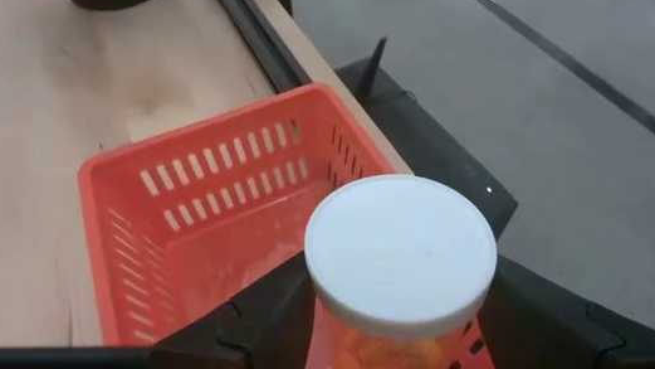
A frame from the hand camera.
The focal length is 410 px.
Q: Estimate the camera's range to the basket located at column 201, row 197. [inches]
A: I'd estimate 7.7 inches.
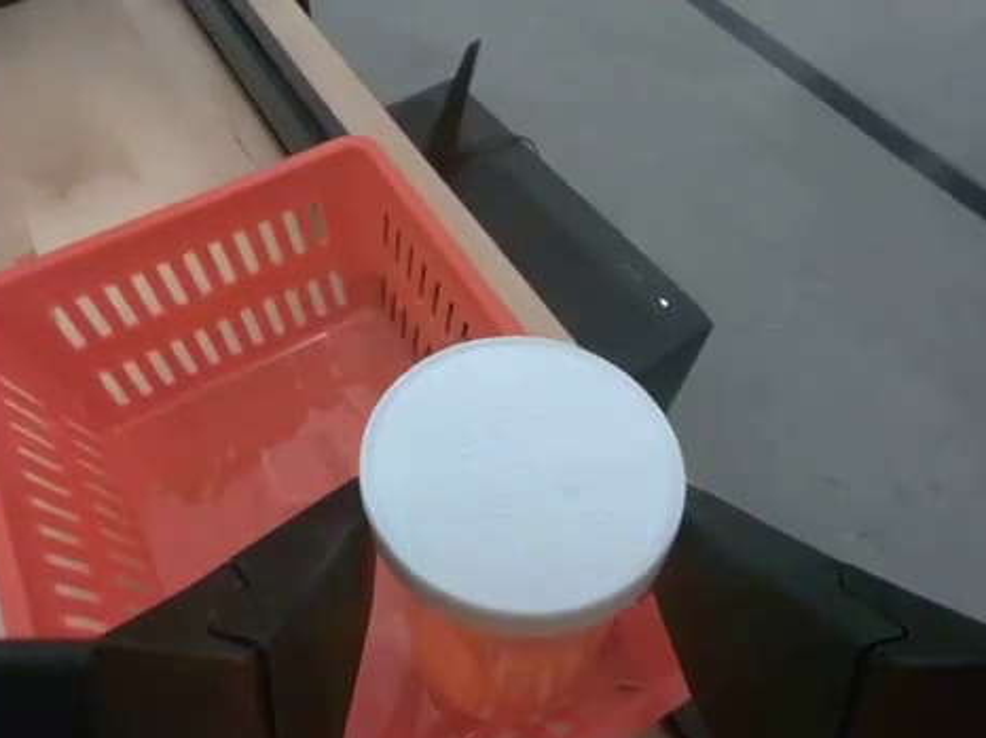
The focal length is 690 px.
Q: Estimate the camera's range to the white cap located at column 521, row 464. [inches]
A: I'd estimate 3.5 inches.
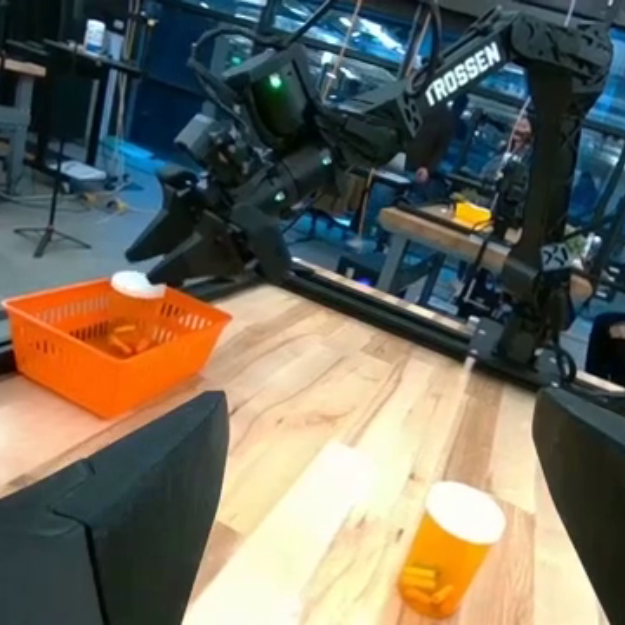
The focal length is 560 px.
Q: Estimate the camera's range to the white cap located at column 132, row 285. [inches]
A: I'd estimate 18.5 inches.
